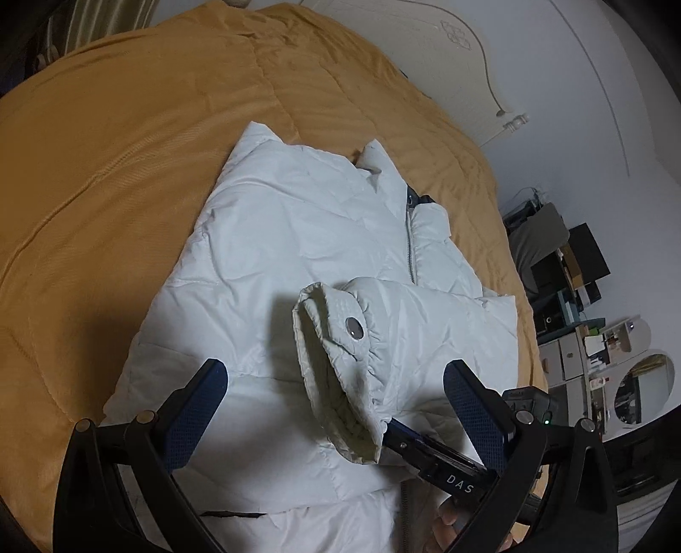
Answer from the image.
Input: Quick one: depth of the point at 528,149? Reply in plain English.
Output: Roughly 128.7cm.
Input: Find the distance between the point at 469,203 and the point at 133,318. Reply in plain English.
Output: Around 99.6cm.
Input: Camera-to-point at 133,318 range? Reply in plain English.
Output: Looks like 15.1cm.
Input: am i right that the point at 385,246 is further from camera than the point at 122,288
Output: yes
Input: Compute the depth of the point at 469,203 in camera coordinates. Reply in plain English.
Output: Maybe 84.3cm.
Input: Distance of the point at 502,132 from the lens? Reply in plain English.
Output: The depth is 124.9cm.
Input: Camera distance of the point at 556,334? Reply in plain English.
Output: Looks like 123.0cm.
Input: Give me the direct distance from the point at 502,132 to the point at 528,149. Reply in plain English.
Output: Close to 26.7cm.
